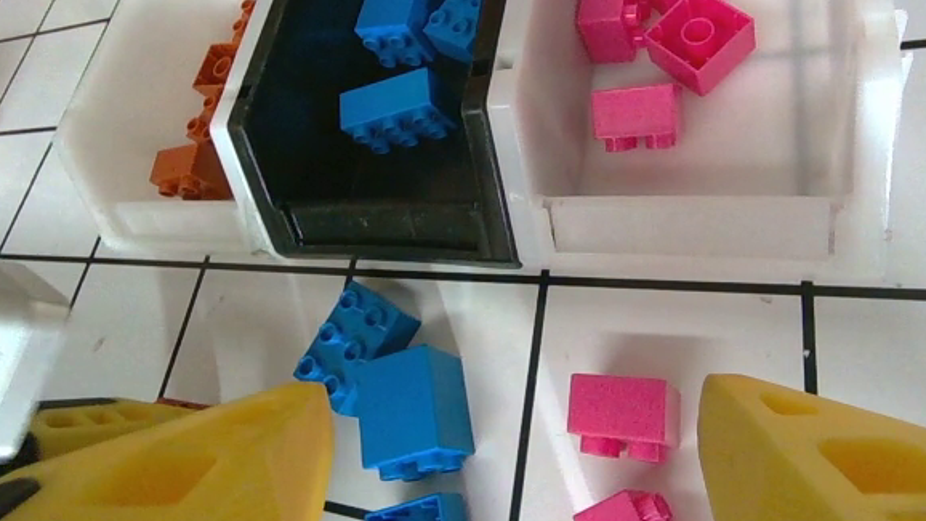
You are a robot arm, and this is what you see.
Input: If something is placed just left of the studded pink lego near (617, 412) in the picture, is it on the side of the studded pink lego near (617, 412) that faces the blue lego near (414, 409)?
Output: Yes.
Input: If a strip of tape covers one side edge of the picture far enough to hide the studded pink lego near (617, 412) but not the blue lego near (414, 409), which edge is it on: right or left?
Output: Right.
